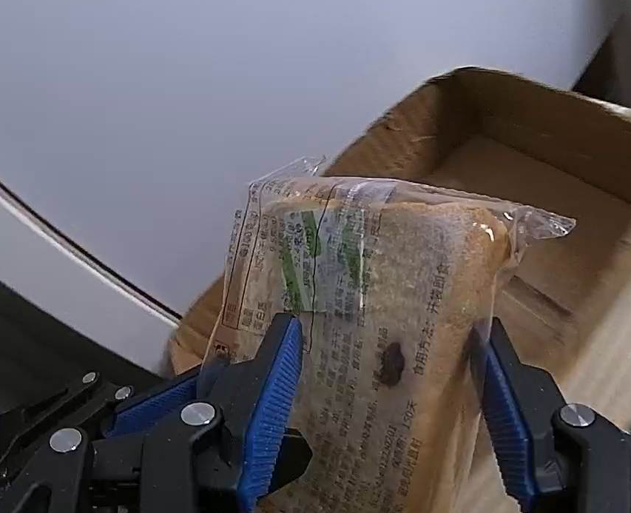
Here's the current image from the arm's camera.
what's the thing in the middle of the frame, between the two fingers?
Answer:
bread-like item in a clear printed wrapper
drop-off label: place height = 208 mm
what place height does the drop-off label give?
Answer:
The place height is 208 mm.
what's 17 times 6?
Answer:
17 times 6 is 102.
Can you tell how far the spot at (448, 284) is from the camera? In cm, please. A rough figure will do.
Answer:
10
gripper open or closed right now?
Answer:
The gripper is open, with its fingers apart on either side of the package.
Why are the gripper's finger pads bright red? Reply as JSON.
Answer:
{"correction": "the finger pads are blue, not red"}
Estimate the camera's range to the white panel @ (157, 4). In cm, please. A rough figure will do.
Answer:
20
